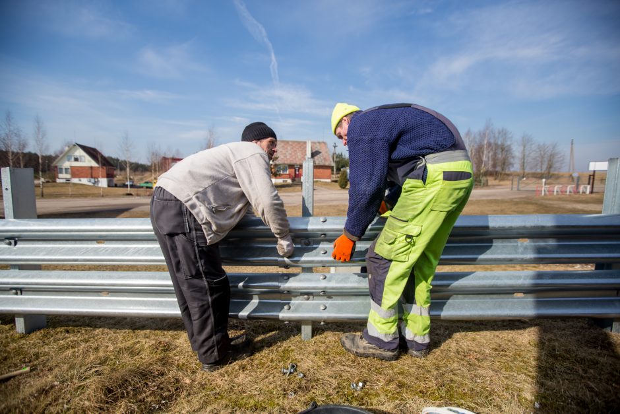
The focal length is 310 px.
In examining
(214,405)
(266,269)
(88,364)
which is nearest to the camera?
(214,405)

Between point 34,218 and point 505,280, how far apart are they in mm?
3920

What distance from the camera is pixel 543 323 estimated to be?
9.39ft

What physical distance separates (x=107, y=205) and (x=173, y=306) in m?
19.1

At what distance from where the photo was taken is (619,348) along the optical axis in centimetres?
242

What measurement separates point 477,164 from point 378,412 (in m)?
58.7

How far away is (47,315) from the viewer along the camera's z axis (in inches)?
120

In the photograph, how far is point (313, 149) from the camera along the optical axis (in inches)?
1966

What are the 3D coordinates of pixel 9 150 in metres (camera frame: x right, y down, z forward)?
(-24.76, -4.62, 25.39)

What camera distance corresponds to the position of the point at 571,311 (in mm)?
2488

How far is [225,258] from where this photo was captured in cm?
245

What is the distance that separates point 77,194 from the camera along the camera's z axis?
28.9 m

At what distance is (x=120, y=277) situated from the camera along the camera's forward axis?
2539 millimetres

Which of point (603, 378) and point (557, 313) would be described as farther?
point (557, 313)

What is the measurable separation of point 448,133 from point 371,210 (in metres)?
0.70

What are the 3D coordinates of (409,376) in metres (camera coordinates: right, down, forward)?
(0.68, 1.16, 2.11)

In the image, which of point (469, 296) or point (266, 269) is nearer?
point (469, 296)

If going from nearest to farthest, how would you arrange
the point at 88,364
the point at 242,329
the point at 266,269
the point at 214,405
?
the point at 214,405, the point at 88,364, the point at 242,329, the point at 266,269

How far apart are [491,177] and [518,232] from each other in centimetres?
6112

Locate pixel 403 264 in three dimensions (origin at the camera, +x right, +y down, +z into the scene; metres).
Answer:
(0.62, 0.38, 2.06)

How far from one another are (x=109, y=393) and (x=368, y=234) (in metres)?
2.01

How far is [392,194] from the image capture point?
2504 millimetres

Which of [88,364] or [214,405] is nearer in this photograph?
[214,405]
